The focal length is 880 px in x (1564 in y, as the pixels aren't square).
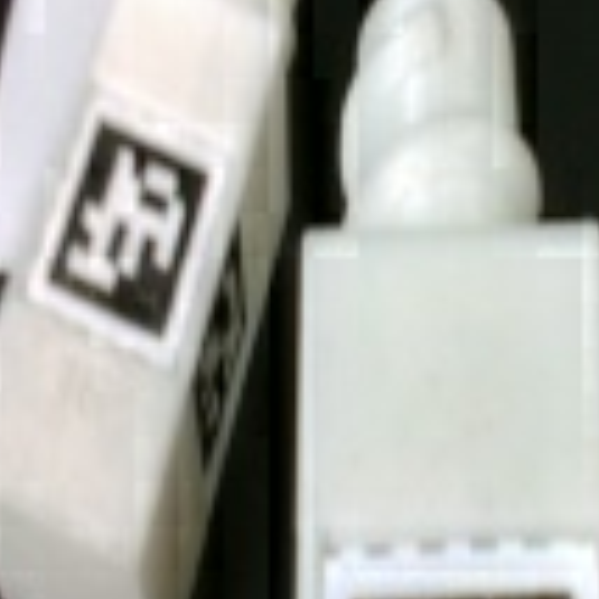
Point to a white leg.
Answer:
(461, 450)

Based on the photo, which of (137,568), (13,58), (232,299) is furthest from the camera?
(13,58)

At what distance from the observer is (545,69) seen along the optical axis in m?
0.199

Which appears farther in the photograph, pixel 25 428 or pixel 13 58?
pixel 13 58

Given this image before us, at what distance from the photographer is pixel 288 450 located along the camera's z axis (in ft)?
0.555

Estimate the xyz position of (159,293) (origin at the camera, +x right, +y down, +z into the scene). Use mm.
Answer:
(-22, 0, 145)

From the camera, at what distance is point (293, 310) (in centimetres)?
17.9

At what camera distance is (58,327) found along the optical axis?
5.63 inches

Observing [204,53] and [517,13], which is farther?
[517,13]

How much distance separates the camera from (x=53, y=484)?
0.135m

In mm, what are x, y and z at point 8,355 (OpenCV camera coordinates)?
(-44, 5, 141)

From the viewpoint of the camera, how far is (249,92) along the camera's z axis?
15.7 cm

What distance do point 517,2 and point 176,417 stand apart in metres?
0.109

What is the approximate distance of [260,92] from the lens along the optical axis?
0.515 feet

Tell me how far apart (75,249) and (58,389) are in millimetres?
15

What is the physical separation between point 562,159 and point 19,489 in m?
0.118

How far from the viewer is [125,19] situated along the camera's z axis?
162mm
